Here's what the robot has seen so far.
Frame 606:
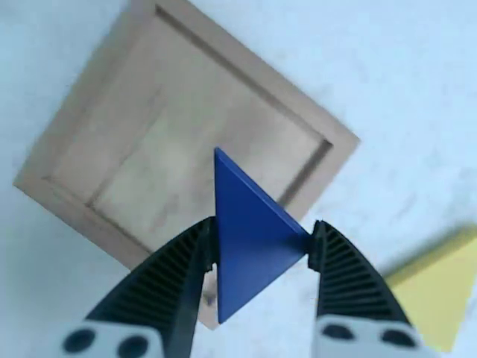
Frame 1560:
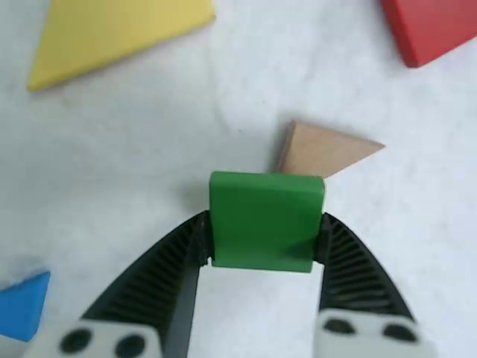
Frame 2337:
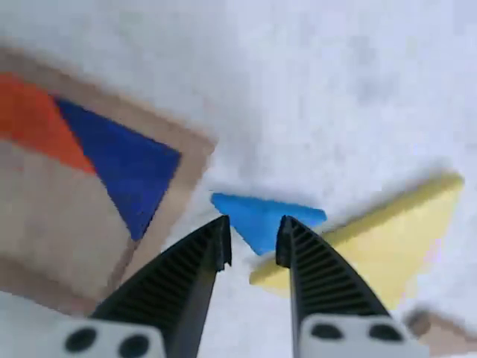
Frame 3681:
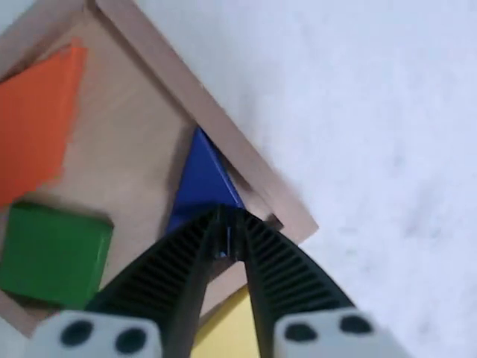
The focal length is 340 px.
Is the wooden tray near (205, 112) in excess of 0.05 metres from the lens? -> yes
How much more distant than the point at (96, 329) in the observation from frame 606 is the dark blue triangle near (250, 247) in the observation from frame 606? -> 0.042 metres
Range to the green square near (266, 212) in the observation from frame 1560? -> 0.113 metres
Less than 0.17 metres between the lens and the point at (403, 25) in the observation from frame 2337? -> yes
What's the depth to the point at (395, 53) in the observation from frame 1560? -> 0.121 metres
